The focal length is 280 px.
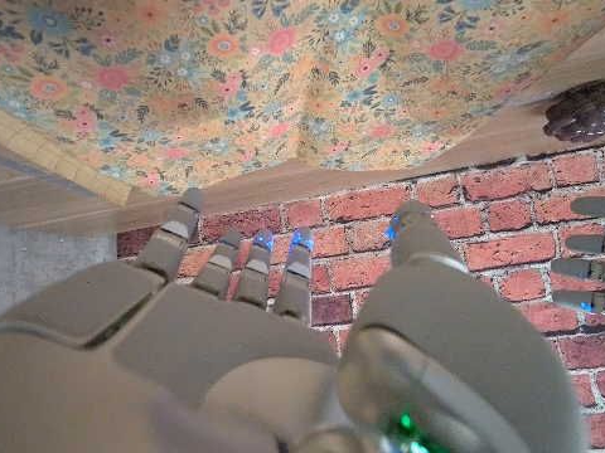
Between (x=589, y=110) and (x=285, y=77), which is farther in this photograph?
(x=589, y=110)

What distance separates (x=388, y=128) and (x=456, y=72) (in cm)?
9.6

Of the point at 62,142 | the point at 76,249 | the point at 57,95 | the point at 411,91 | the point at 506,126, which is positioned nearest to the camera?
the point at 57,95

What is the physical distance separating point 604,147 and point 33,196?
1071mm

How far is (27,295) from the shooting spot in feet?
1.58

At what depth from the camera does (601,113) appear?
37.5 cm

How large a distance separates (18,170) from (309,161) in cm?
35.8

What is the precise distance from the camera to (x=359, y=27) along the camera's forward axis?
0.21 metres

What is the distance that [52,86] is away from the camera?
0.17 metres

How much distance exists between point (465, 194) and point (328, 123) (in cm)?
47.2

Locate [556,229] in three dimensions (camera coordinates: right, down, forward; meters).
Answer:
(0.525, 0.008, 0.647)

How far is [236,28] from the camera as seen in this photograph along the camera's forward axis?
0.584 ft

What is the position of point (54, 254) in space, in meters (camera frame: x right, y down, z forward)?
(-0.538, 0.057, 0.553)

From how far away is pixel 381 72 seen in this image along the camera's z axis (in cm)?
25.3

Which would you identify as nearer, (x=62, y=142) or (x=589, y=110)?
(x=62, y=142)

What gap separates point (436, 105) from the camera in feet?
0.94

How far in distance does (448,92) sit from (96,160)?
0.34 metres

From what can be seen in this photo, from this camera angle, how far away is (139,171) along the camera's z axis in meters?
0.31

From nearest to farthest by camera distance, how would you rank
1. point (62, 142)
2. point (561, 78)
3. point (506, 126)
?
point (62, 142) → point (561, 78) → point (506, 126)

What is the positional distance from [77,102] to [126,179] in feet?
0.43

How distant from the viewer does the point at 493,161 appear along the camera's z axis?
0.66 m

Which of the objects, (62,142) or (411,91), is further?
(411,91)

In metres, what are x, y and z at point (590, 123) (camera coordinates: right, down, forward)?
(0.344, -0.114, 0.383)
